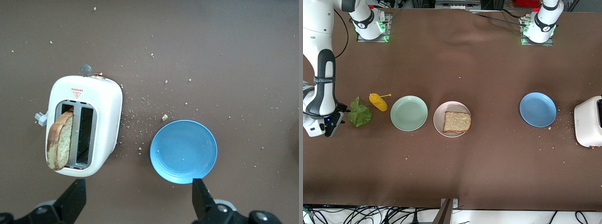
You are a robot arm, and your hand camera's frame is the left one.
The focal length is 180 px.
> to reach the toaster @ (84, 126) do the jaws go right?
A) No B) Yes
A
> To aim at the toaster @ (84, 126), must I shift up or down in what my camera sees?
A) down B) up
B
